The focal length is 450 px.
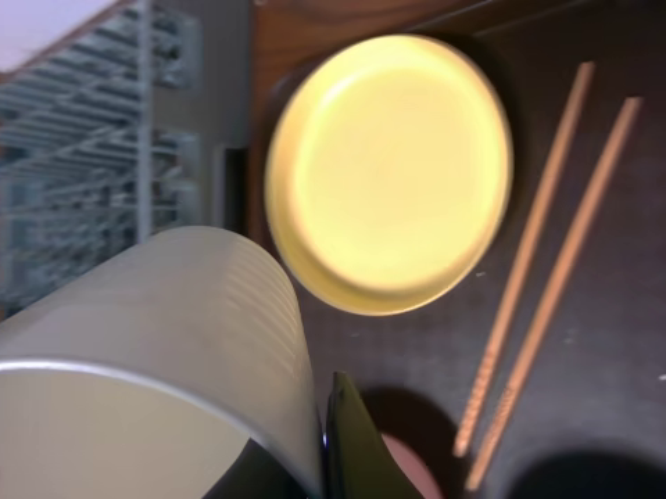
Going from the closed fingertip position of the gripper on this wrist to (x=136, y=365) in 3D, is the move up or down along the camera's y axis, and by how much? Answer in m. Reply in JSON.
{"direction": "up", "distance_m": 0.021}

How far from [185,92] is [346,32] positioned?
13.5 centimetres

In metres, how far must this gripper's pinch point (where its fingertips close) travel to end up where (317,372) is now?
0.273

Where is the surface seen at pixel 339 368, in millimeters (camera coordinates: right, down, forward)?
(4, 91, 347)

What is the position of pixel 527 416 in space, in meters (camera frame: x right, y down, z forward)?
(0.113, 0.097, 0.266)

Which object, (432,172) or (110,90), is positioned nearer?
(432,172)

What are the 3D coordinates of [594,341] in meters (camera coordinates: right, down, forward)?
(0.139, 0.049, 0.245)

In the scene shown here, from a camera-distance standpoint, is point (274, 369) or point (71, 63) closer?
point (274, 369)

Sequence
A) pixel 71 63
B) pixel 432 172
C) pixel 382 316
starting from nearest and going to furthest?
pixel 432 172
pixel 382 316
pixel 71 63

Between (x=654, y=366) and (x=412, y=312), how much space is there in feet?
0.435

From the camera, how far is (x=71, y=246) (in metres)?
0.598

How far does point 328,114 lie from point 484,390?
22.2cm

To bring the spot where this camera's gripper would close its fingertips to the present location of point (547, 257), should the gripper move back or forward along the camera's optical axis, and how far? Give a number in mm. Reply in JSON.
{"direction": "forward", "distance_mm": 162}

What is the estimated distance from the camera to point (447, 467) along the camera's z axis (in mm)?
296

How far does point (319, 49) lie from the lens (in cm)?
35.5

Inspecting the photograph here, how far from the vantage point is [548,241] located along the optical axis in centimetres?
25.7

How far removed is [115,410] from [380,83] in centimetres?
27.8

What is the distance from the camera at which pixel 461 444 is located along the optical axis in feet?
0.950

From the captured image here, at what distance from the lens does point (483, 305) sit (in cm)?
28.0

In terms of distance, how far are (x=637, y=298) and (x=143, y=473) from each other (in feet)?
0.787

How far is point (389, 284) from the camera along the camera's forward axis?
12.50 inches

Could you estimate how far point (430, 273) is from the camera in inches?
11.76

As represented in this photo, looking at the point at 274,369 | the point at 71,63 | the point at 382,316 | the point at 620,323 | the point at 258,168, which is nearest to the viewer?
the point at 274,369

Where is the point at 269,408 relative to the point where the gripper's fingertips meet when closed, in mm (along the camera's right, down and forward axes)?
(-4, -13, -35)

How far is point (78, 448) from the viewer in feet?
0.299
